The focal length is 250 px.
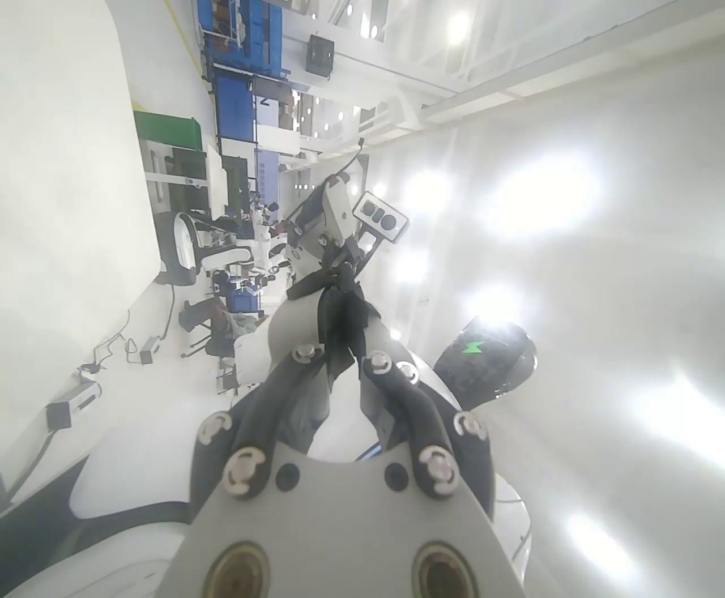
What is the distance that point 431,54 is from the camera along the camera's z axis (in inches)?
130.75

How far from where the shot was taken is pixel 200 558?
49 millimetres

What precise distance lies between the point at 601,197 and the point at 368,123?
3.73 m

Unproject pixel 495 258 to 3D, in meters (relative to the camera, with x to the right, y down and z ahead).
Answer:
(1.618, -0.425, 2.794)

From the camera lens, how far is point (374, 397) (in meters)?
0.09

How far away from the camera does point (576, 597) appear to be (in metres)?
2.22

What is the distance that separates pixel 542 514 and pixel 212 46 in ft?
23.75

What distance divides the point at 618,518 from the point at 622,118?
3041mm

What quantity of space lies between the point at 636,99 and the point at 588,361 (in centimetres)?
197.2

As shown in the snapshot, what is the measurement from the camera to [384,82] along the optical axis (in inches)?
131.48

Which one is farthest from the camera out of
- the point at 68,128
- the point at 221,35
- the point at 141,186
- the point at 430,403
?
the point at 221,35

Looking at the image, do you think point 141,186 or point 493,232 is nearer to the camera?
point 141,186

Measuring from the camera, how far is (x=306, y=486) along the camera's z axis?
0.06m

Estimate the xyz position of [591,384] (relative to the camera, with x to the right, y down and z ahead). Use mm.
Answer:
(2042, 735, 2135)

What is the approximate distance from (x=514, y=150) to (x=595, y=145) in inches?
27.33

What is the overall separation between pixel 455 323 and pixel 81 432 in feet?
11.45

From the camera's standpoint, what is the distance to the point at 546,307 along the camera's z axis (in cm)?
243.0

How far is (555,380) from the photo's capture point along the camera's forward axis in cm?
242.4

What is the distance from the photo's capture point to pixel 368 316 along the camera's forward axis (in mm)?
125

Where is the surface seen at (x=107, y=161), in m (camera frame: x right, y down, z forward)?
(-0.386, -0.218, 0.405)

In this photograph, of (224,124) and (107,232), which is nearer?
(107,232)

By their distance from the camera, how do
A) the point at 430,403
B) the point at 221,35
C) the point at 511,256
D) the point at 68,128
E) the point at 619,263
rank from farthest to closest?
the point at 221,35 > the point at 511,256 > the point at 619,263 > the point at 68,128 > the point at 430,403

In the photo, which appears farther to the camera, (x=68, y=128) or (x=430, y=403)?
(x=68, y=128)
